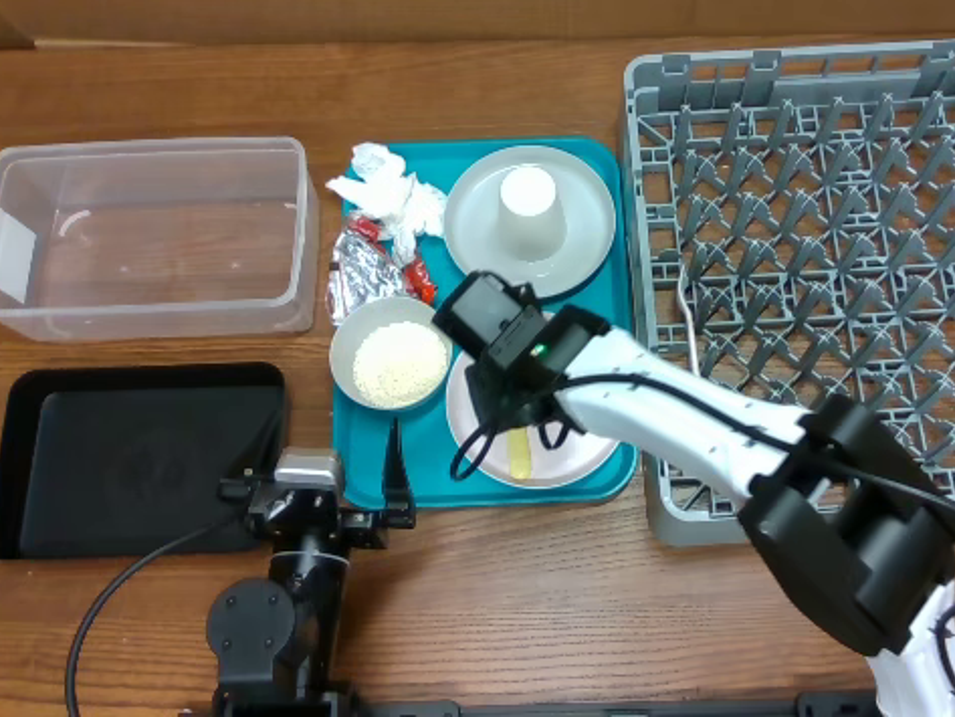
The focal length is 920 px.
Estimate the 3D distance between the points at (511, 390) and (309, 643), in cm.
21.9
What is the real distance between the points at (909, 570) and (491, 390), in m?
0.406
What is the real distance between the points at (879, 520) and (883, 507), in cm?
0.8
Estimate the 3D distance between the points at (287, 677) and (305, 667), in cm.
4.5
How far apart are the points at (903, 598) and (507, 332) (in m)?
0.331
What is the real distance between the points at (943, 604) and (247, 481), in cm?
49.6
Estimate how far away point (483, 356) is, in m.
0.708
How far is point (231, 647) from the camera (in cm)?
58.2
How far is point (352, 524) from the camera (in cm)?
68.6
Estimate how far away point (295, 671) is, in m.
0.622
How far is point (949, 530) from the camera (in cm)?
50.7
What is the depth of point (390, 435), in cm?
73.7
